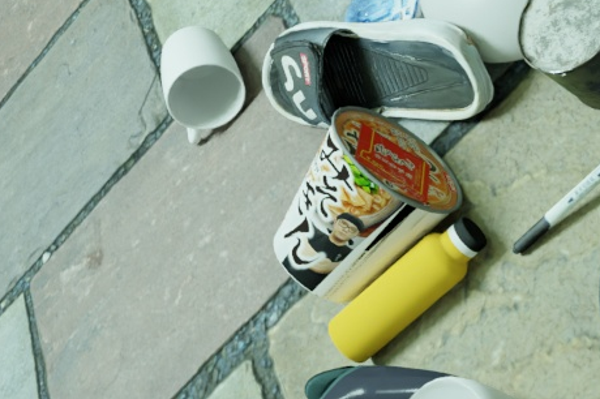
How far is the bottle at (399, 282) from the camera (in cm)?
93.7
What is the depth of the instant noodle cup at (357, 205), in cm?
96.9
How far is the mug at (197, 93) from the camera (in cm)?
125.2
